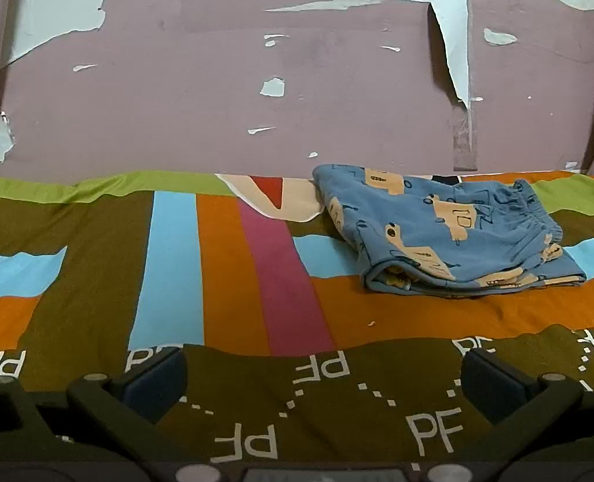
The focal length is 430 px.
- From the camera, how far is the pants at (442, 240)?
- ~34.0 centimetres.
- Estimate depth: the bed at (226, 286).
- ~29.9 centimetres.
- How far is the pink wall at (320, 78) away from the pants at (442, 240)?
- ~25.7 centimetres.
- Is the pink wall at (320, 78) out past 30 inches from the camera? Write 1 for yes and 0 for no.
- 0
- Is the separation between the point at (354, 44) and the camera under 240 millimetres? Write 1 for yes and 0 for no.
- 0
